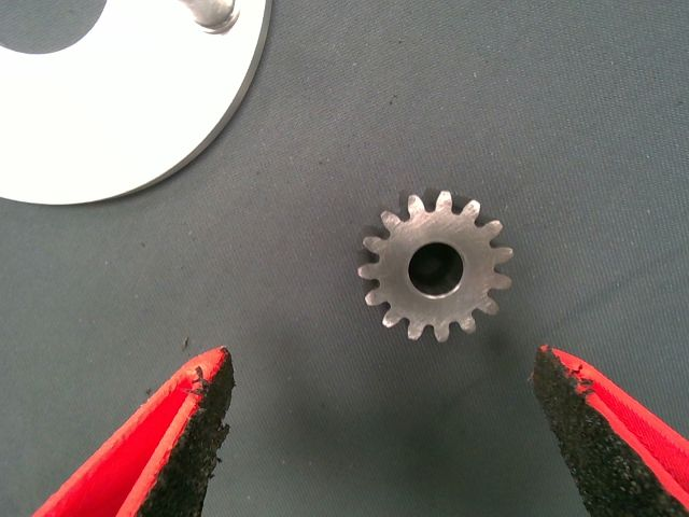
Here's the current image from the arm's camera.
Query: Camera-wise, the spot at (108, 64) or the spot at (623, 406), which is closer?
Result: The spot at (623, 406).
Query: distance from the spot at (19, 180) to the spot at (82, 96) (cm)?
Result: 3.4 cm.
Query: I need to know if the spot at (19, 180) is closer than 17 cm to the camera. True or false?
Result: True.
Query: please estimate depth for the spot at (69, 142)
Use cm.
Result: 12.7 cm.
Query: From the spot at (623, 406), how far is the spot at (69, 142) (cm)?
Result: 15.9 cm.
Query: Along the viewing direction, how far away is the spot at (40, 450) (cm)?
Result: 15.5 cm.
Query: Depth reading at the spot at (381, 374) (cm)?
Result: 14.7 cm.
